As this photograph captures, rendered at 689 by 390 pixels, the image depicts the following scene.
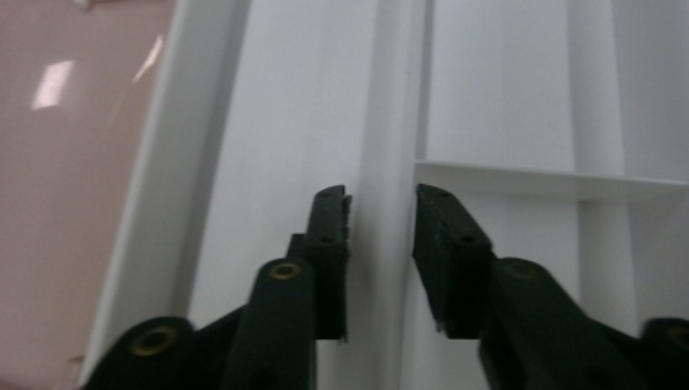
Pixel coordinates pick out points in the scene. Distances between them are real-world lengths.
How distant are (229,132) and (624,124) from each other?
192 mm

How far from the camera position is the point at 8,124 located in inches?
8.45

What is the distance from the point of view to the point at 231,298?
16.2 cm

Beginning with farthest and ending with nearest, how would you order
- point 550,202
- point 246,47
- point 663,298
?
point 246,47 → point 550,202 → point 663,298

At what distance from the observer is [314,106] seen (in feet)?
0.58

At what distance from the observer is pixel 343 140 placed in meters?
0.17

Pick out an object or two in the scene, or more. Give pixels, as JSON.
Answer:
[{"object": "raised white divider", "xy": [390, 122]}]

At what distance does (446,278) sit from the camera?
79 millimetres

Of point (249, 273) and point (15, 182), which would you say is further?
point (15, 182)

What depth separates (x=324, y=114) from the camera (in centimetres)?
17.5

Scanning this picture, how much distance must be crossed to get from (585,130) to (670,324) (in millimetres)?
134

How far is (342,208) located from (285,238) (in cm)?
7.7

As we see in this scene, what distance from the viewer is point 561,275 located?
15.7cm

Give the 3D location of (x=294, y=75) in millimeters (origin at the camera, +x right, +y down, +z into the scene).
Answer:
(-26, -62, 182)

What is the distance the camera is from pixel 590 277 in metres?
0.15

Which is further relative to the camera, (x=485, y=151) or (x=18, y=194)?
(x=18, y=194)

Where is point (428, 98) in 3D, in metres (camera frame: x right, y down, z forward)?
(0.040, -0.047, 0.171)

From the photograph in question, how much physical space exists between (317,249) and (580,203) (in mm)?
144
